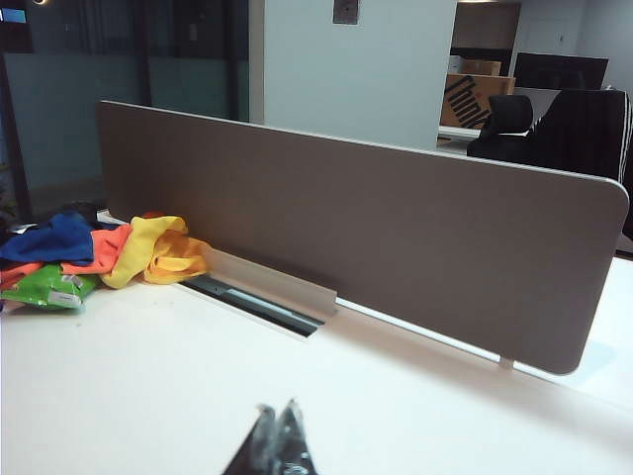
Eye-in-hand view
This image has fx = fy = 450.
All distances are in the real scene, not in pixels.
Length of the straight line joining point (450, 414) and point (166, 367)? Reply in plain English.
The real-world distance between point (450, 414) and point (166, 367) is approximately 44.4cm.

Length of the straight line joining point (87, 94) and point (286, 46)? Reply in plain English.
The real-world distance between point (87, 94) and point (286, 46) is approximately 186.1cm.

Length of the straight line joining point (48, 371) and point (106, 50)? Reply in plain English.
The real-world distance between point (48, 371) and point (106, 50) is approximately 326.0cm.

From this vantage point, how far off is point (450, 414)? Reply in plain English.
The image puts point (450, 414) at a depth of 66.1cm.

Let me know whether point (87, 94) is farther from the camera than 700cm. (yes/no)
no

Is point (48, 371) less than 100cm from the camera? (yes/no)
yes

